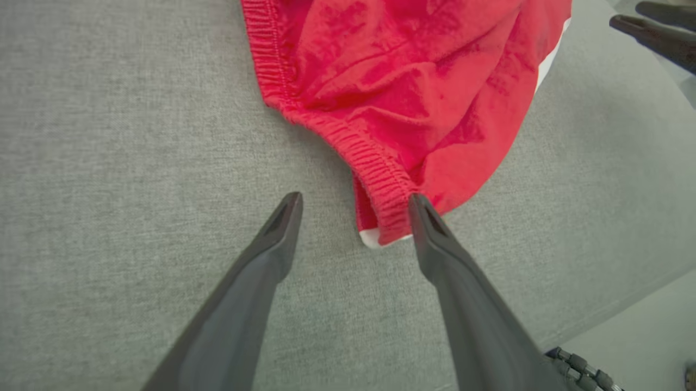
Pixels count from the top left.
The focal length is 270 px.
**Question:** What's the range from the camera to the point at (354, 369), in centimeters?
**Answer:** Around 11.9 cm

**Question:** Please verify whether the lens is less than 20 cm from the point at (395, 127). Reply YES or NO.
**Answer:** YES

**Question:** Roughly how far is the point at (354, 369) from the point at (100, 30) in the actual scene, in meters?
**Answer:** Around 0.209 m

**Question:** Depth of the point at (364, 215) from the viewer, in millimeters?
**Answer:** Around 130 mm

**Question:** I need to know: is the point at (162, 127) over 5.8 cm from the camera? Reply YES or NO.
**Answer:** YES

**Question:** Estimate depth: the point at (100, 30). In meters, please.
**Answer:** Around 0.129 m

